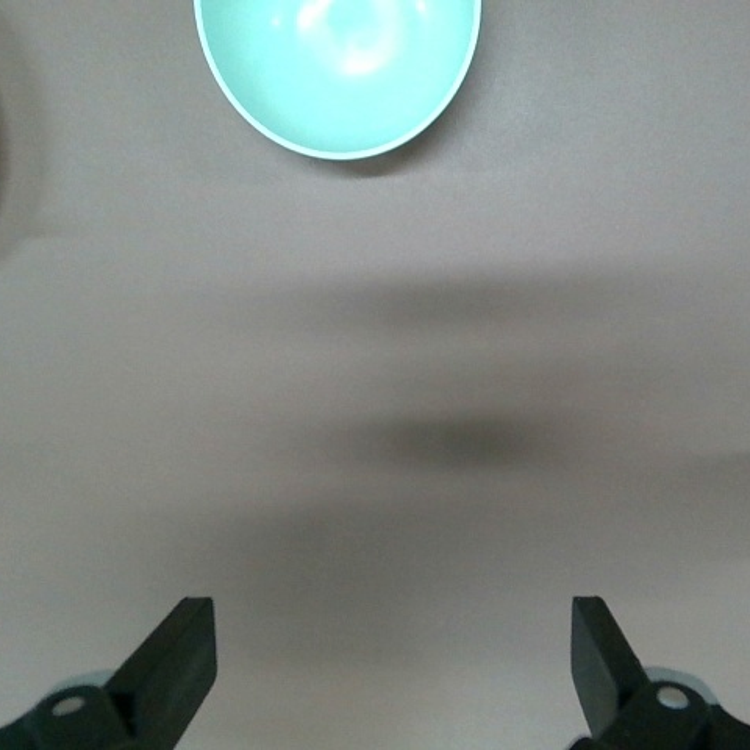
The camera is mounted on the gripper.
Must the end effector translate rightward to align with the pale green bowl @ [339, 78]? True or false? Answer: false
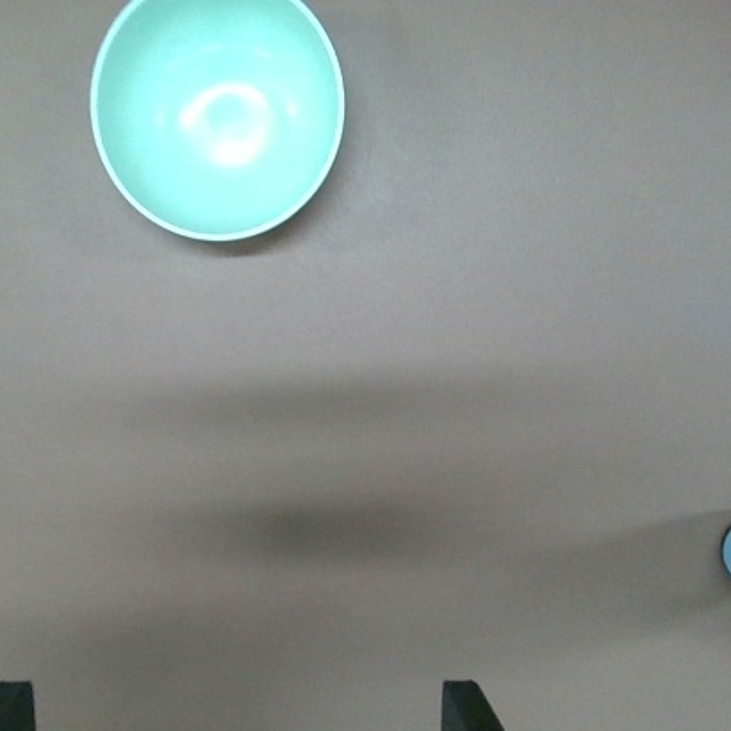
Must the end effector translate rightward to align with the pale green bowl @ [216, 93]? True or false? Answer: false
